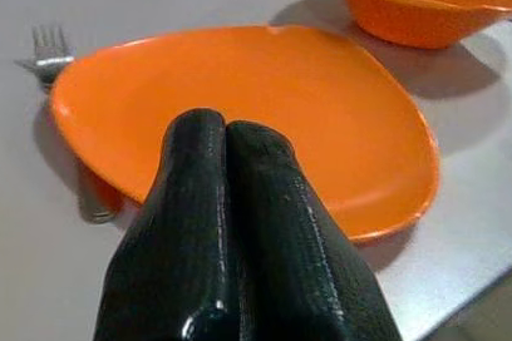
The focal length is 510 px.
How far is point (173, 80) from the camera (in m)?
0.35
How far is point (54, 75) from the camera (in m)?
0.35
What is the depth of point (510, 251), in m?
0.24
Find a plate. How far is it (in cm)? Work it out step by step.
Pixel: (375, 156)
Edges: (55, 84), (437, 152)
Size in the image = √((437 − 55)² + (152 − 84)²) = 388 px
Physical size ≈ 22.8 cm
Distance from the camera = focal length × physical size / size in the image = 510 × 22.8 / 388 = 30.0 cm
